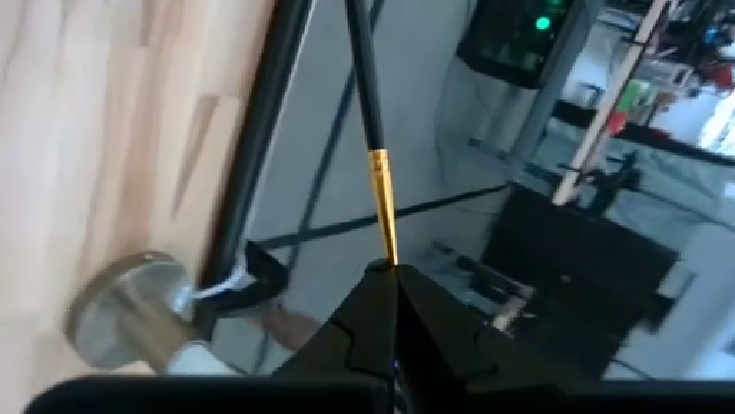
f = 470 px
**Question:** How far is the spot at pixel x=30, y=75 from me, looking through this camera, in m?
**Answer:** The distance between the lens and the spot at pixel x=30, y=75 is 0.238 m.

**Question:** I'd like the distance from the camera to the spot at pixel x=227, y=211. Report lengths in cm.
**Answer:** Measured from the camera, the spot at pixel x=227, y=211 is 40.6 cm away.

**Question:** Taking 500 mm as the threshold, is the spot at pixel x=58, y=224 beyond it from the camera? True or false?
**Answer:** False

